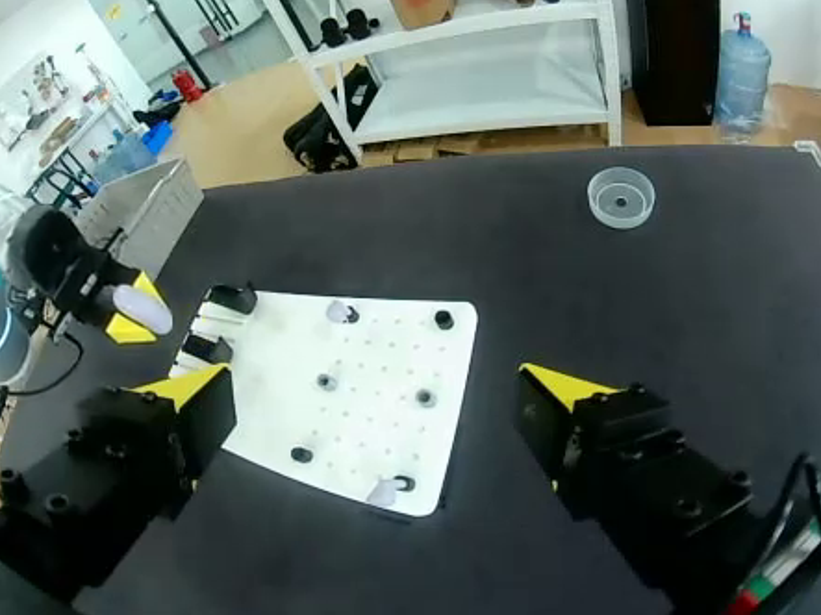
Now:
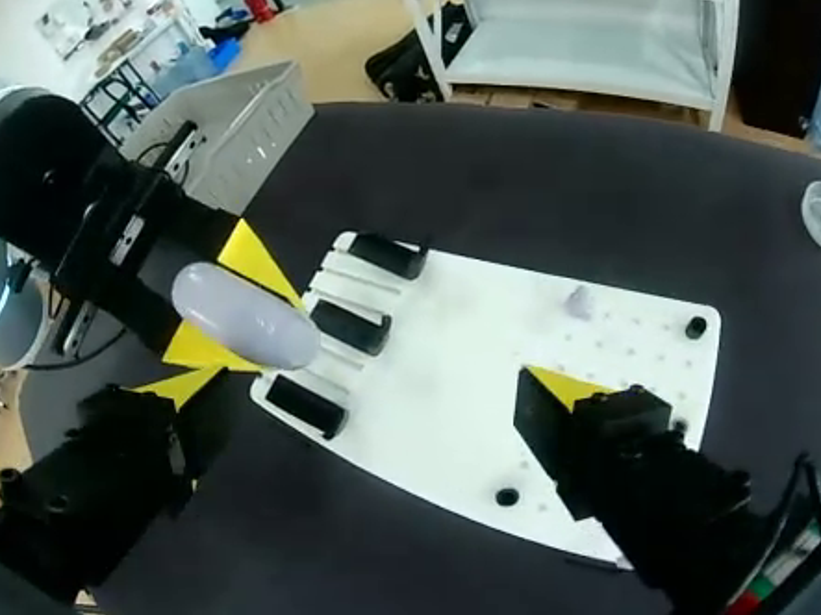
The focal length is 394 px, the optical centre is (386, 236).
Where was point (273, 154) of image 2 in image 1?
[172, 235]
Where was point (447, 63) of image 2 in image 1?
[354, 126]
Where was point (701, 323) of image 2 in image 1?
[446, 315]
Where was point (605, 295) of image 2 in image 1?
[374, 306]
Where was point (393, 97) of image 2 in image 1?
[309, 165]
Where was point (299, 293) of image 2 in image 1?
[186, 335]
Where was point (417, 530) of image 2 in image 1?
[256, 490]
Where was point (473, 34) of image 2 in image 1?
[378, 93]
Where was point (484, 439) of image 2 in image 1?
[290, 417]
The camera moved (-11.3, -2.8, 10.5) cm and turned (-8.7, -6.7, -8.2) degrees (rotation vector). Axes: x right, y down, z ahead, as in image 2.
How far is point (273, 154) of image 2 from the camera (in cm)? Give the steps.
Same point in image 1: (172, 235)
Lens distortion: too large to triangulate
Estimated depth ≈ 44.9 cm
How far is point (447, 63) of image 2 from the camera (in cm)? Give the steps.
Same point in image 1: (354, 126)
Lens distortion: too large to triangulate
Estimated depth ≈ 158.2 cm
